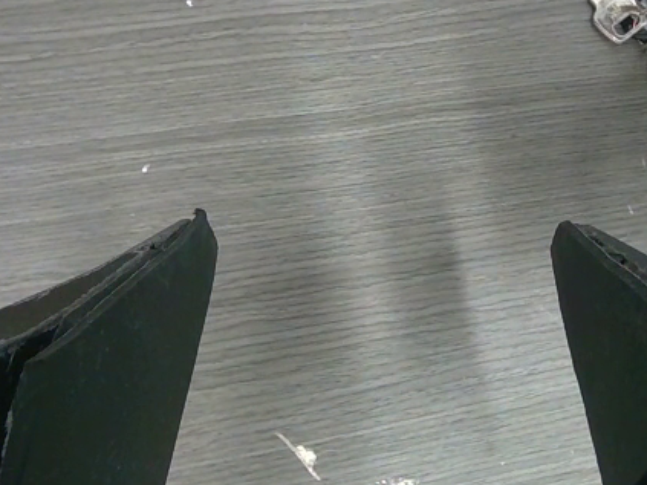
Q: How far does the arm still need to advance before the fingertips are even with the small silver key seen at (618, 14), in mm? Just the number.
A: 149
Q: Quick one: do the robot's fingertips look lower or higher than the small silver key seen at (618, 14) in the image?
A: lower
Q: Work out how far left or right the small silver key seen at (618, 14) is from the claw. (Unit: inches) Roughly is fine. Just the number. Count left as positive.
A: -4
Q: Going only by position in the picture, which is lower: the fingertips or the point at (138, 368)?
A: the point at (138, 368)
